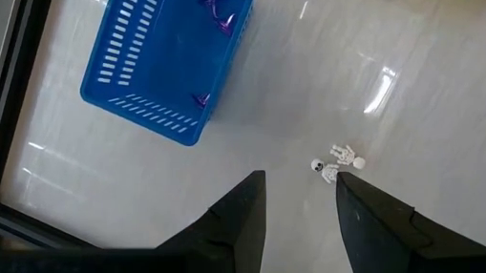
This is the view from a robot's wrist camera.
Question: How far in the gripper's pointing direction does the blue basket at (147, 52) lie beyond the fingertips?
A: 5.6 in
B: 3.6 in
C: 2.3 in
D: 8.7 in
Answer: D

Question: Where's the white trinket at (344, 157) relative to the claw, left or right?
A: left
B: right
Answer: B

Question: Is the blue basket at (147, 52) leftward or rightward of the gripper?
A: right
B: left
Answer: B

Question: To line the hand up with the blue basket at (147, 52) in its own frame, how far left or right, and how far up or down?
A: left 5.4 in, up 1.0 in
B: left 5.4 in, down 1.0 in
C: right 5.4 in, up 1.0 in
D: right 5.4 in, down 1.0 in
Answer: A

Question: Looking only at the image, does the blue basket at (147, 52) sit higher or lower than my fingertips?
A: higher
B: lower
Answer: A

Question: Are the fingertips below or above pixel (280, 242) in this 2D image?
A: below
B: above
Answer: B

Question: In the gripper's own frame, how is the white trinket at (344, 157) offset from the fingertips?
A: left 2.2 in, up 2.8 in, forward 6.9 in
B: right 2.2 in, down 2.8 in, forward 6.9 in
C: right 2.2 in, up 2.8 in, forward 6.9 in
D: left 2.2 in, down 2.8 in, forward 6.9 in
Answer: B

